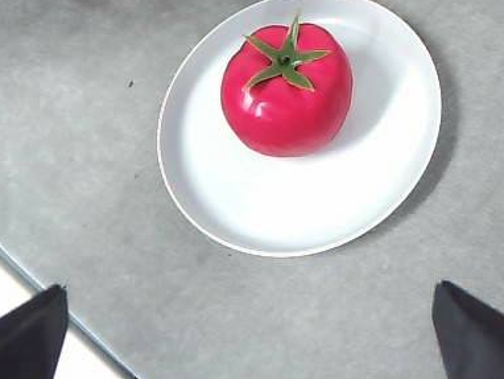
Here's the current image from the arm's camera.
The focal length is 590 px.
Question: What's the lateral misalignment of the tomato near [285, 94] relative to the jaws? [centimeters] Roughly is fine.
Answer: 2 cm right.

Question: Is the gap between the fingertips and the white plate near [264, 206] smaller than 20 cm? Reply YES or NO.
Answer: NO.

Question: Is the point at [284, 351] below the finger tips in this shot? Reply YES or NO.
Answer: YES.

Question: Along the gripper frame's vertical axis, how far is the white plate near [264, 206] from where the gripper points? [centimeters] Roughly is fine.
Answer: 9 cm down.

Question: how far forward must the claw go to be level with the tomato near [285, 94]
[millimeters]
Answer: Approx. 222 mm.

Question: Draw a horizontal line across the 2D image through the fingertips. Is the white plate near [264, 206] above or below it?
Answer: Above.

